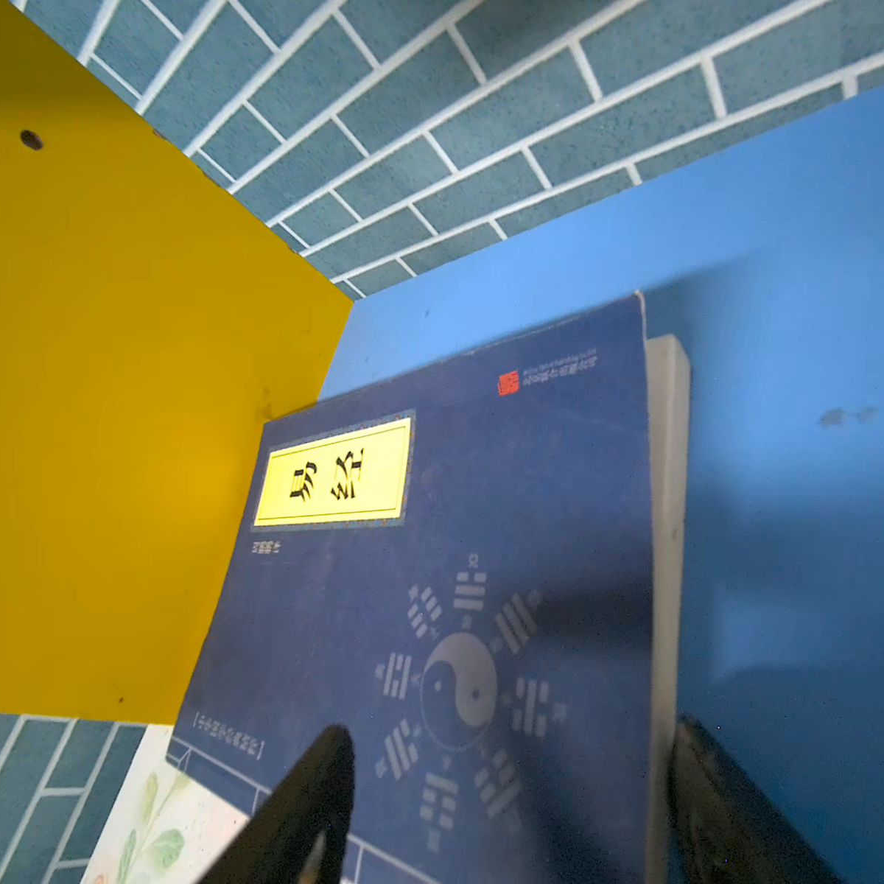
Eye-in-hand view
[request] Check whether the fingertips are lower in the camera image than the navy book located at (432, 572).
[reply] Yes.
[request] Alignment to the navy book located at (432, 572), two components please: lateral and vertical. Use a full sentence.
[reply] For the TCP to aim directly at the navy book located at (432, 572), the required in-plane correction is 1.7 centimeters to the left and 0.1 centimeters up.
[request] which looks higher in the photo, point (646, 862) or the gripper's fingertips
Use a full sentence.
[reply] The gripper's fingertips are higher in the photo.
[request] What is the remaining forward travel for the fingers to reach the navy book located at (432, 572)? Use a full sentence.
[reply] The fingertips would come level with the navy book located at (432, 572) after a forward move of 4.7 centimeters.
